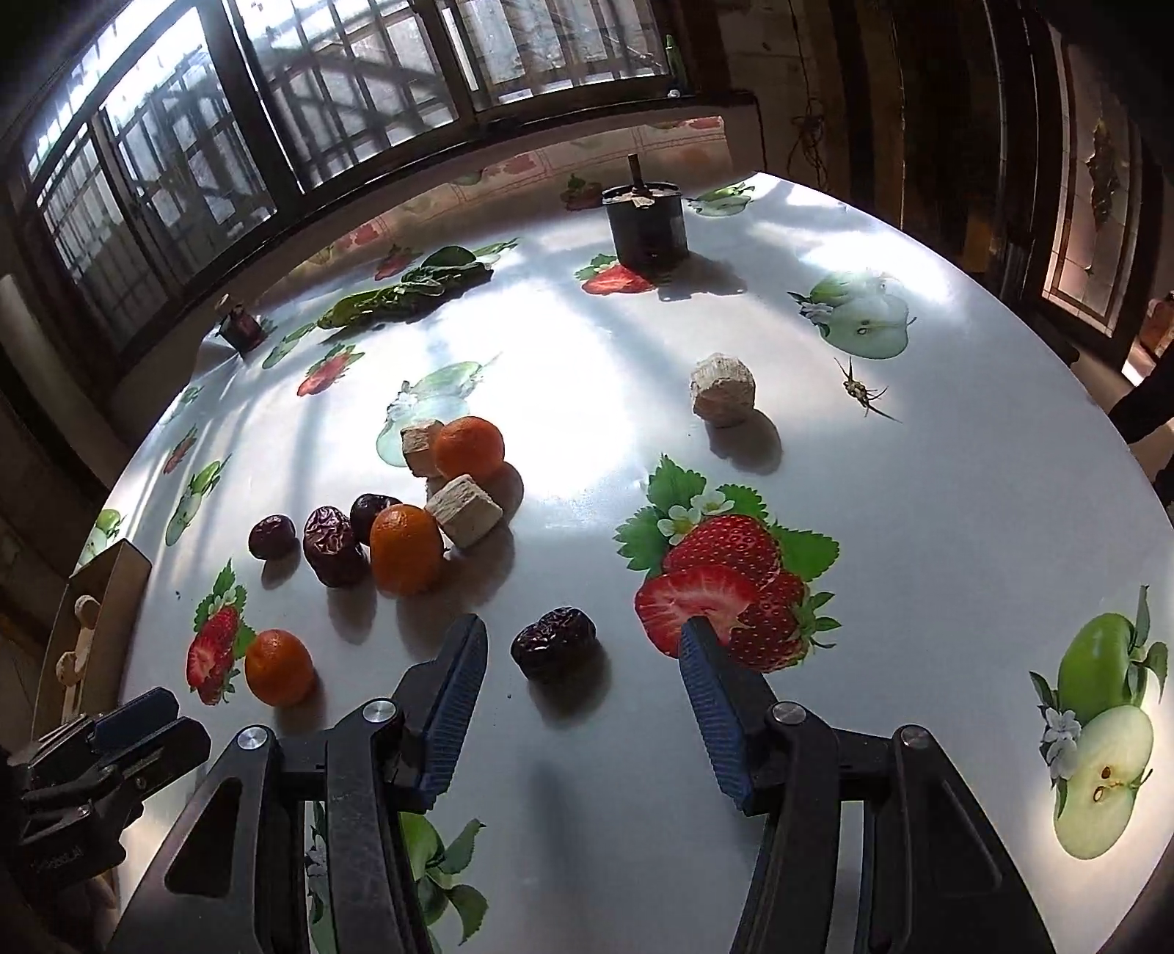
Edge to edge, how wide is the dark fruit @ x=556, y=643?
2 cm.
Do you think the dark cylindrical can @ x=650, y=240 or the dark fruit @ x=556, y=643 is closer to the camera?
The dark fruit.
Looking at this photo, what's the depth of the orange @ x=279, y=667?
14 cm.
